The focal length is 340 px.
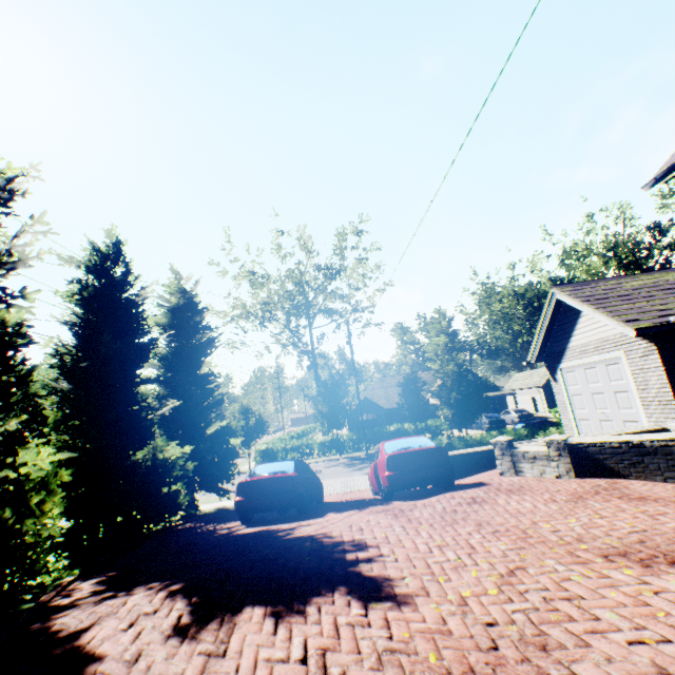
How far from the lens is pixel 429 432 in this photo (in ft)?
106

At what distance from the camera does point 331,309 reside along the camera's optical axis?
109 feet

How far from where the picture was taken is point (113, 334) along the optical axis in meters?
11.3

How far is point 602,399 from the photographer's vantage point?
1167 centimetres

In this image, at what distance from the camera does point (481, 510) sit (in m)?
6.36

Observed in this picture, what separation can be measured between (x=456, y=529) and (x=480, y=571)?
1.46m

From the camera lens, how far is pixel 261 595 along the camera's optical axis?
14.6ft

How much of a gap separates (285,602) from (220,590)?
3.95 feet

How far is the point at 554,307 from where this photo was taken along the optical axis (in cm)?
1274

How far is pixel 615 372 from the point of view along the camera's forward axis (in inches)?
432

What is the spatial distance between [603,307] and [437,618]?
10.9 metres

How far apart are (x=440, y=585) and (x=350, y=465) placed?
70.4 ft

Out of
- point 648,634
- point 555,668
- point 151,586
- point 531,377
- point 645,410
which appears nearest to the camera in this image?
point 555,668

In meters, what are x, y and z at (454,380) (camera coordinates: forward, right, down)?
(20.03, 6.92, 2.54)

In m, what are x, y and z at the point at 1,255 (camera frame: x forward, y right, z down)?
(7.00, -6.96, -1.69)

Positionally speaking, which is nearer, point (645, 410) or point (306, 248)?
point (645, 410)

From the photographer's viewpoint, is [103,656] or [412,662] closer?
[412,662]

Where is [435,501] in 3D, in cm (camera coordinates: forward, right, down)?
(741, 214, 360)

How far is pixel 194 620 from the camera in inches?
161

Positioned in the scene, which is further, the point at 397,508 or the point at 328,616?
the point at 397,508

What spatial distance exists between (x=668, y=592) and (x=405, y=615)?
2.63 metres

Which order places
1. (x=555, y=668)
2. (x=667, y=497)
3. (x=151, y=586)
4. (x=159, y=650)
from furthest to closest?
1. (x=667, y=497)
2. (x=151, y=586)
3. (x=159, y=650)
4. (x=555, y=668)

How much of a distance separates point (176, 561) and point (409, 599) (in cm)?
506
